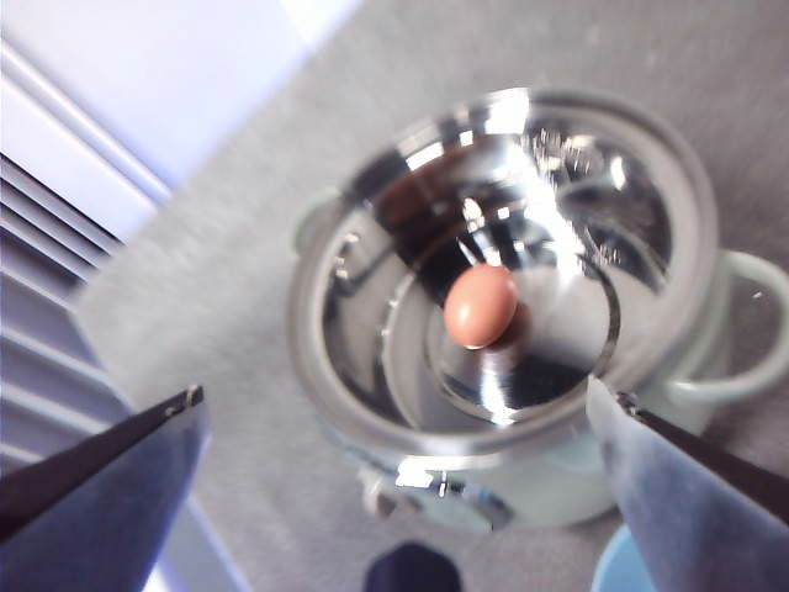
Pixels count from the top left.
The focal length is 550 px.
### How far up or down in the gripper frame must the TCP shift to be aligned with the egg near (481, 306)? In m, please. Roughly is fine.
Down by 0.06 m.

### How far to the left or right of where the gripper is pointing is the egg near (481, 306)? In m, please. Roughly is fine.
Right by 0.05 m.

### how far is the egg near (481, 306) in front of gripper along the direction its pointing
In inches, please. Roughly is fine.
8 in.

